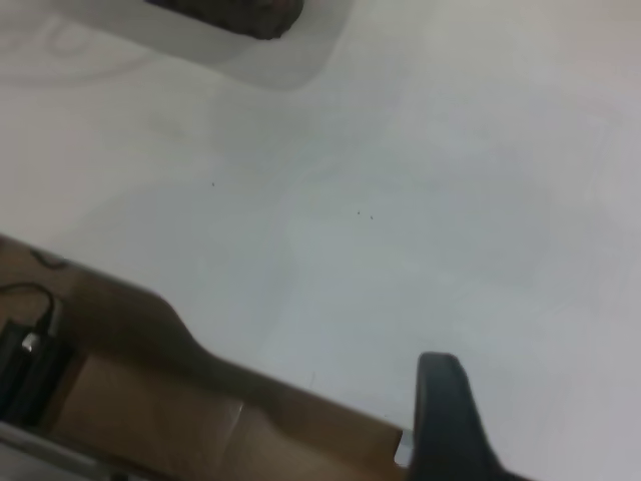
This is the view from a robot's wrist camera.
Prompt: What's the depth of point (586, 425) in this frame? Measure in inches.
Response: About 15.6 in.

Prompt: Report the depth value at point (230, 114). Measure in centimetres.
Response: About 45.7 cm.

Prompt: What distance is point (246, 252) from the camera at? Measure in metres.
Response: About 0.425 m.

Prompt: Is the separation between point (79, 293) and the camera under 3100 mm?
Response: Yes.

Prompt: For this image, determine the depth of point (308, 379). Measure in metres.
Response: About 0.400 m.

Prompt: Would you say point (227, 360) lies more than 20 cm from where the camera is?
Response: Yes.

